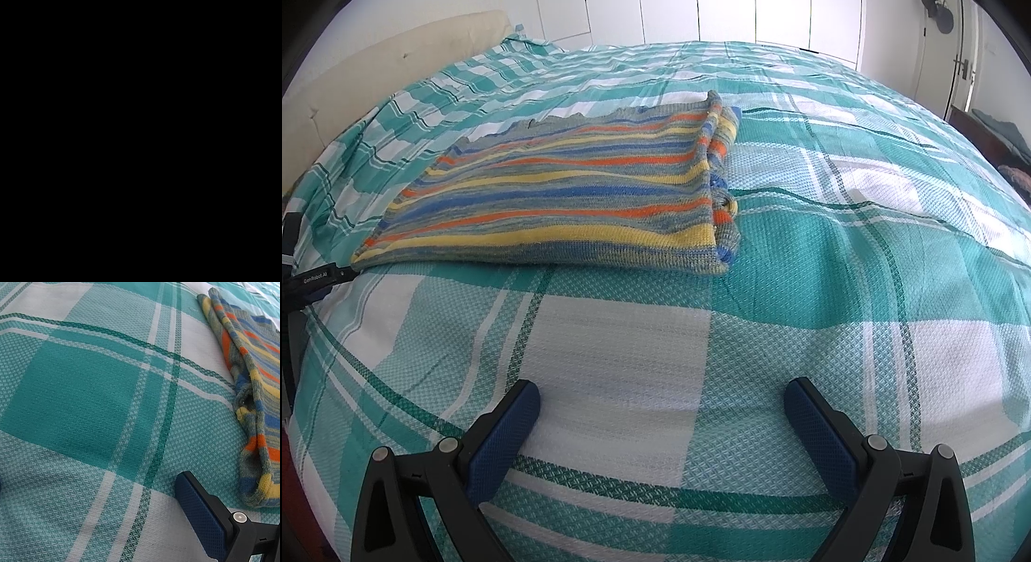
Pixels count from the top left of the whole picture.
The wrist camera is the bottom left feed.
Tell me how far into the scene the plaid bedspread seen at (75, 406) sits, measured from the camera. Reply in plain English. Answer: Seen from the camera, the plaid bedspread seen at (75, 406) lies at a depth of 105 mm.
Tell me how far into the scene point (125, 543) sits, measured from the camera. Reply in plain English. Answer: Seen from the camera, point (125, 543) lies at a depth of 77 mm.
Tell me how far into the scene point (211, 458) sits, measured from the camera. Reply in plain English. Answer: Seen from the camera, point (211, 458) lies at a depth of 109 mm.
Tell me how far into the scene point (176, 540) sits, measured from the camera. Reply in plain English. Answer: Seen from the camera, point (176, 540) lies at a depth of 82 mm.
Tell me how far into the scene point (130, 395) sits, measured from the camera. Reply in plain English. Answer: Seen from the camera, point (130, 395) lies at a depth of 118 mm.
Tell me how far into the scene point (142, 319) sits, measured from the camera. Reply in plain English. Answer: Seen from the camera, point (142, 319) lies at a depth of 163 mm.
